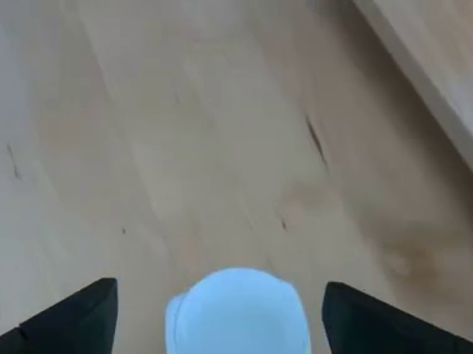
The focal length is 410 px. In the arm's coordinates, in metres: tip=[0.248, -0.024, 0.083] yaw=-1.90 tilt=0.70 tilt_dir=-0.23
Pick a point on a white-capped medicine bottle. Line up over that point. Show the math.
White-capped medicine bottle: pixel (237, 335)
Where the gripper would land: (222, 308)
Gap right in the picture ≈ 0.004 m
Gap up in the picture ≈ -0.008 m
Picture right, in the arm's axes = (cos(yaw), sin(yaw)) = (cos(-1.90), sin(-1.90)) = (-0.323, -0.946)
Picture up, in the arm's axes = (-sin(yaw), cos(yaw)) = (0.946, -0.323)
Move = gap right × picture right + gap up × picture up = 0.004 × (-0.323, -0.946) + (-0.008) × (0.946, -0.323) = (-0.009, -0.001) m
New position = tip + move = (0.248, -0.024) + (-0.009, -0.001) = (0.239, -0.025) m
Distance to move = √((-0.009)² + (-0.001)²) = 0.009 m
Lined up to begin with (within 0.02 m)? 0.009 < 0.02, so yes
